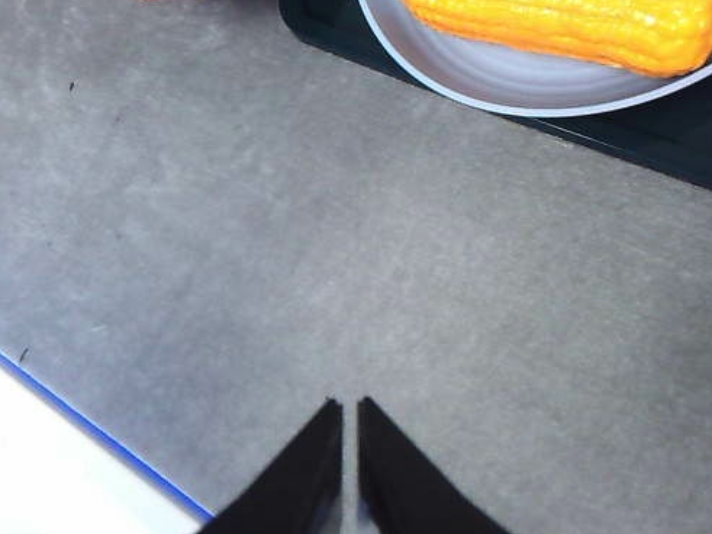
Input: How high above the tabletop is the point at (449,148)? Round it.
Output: It's 0 cm up.
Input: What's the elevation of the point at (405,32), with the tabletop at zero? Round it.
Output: Its height is 2 cm.
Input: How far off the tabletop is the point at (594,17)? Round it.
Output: It's 5 cm up.
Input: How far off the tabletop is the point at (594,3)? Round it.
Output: It's 5 cm up.
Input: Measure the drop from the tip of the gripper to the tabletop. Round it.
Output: The tips are 16 cm up.
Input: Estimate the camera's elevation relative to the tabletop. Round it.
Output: The camera is at 28 cm.
